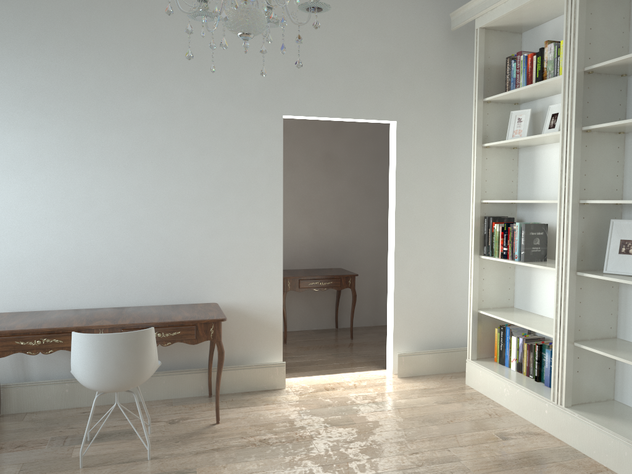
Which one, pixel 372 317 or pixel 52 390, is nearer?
pixel 52 390

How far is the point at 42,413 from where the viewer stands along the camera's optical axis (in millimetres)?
3527

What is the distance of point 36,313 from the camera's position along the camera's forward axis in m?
3.43

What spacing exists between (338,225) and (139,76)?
9.14ft

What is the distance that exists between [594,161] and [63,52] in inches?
132

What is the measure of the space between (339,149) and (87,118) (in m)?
2.83

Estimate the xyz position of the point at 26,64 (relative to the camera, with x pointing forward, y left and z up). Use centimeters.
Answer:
(350, 185, 110)

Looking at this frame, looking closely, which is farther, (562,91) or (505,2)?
(505,2)

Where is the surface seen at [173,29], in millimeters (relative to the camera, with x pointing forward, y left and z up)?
(3737, 976, 1414)

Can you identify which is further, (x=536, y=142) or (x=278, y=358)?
(x=278, y=358)

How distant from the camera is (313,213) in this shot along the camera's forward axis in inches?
228

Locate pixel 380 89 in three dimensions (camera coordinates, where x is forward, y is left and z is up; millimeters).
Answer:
(4194, -494, 1128)

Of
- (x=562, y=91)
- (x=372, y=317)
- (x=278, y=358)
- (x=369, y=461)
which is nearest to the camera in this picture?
(x=369, y=461)

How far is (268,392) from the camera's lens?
395cm

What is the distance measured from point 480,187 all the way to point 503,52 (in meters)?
1.01

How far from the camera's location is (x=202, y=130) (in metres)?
3.84

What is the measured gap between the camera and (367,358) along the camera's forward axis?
4800 millimetres

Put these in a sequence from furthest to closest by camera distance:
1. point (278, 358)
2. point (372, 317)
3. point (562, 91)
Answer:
point (372, 317) > point (278, 358) > point (562, 91)

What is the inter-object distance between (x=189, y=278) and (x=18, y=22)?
6.48 ft

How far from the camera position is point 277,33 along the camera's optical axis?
3.94 metres

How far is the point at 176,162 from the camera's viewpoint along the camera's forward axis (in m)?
3.80

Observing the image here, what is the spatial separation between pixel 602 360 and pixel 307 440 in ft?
5.90

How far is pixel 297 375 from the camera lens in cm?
433
